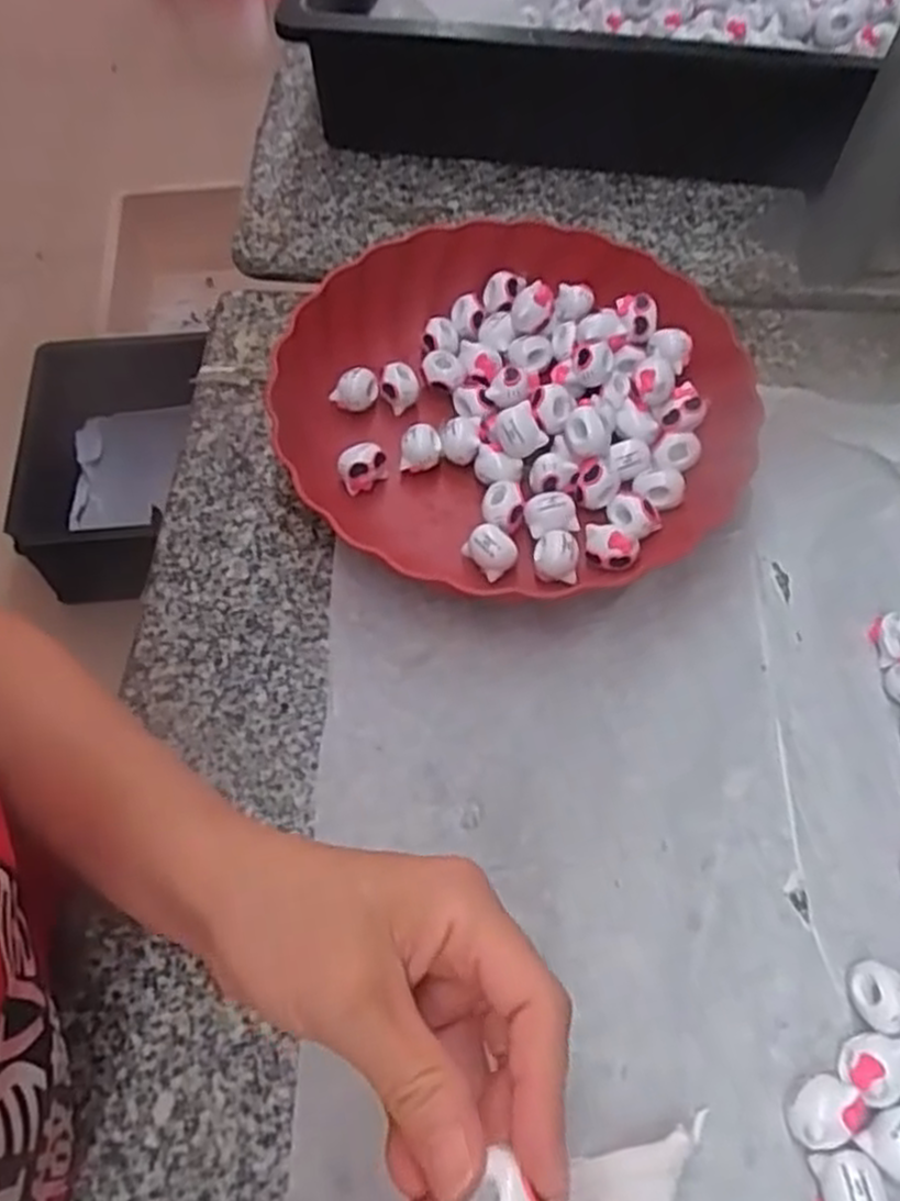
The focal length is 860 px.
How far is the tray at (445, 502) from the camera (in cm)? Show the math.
Edge pixels: (266, 408), (761, 408)
Real span ≈ 27.0 cm
Span in pixels = 761 − 266 = 495 px
Depth = focal length × real span / span in pixels = 860 × 27.0 / 495 = 46.9 cm
